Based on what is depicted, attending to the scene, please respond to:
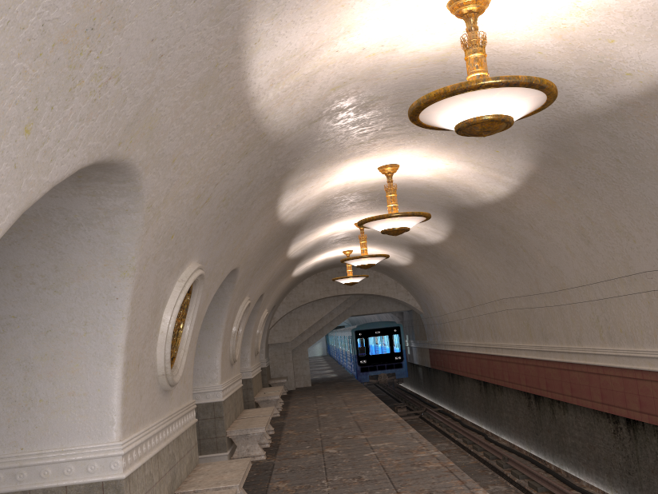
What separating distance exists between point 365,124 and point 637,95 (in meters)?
2.68

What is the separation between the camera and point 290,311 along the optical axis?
2382cm

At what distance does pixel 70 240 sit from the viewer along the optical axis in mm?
4656

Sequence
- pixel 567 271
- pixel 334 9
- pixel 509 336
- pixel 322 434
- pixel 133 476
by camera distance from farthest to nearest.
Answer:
pixel 509 336 > pixel 322 434 > pixel 567 271 > pixel 133 476 > pixel 334 9

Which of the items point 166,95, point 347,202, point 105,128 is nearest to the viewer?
point 105,128

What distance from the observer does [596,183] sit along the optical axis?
25.6ft

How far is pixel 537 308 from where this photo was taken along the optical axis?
12345 millimetres

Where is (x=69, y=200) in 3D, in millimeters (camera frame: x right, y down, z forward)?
(-1555, -279, 4322)

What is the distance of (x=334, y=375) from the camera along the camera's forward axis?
102 ft

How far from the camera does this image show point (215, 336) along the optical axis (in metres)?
11.0

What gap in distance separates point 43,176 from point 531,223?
8.40 meters

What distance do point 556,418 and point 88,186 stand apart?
10.5 meters

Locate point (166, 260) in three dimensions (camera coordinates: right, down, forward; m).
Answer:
(-1.29, 0.11, 5.68)

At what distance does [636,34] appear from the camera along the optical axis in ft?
16.6

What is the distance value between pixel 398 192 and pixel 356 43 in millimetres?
6493

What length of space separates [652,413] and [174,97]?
7.43m

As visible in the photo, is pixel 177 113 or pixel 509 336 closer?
pixel 177 113

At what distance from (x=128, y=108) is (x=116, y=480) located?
2.86 meters

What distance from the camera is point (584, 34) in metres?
5.28

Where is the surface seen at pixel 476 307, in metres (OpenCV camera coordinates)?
(3.48, 1.42, 16.56)

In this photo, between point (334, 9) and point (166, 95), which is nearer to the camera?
point (166, 95)

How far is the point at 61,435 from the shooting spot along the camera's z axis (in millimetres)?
5081

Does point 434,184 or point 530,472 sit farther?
point 530,472
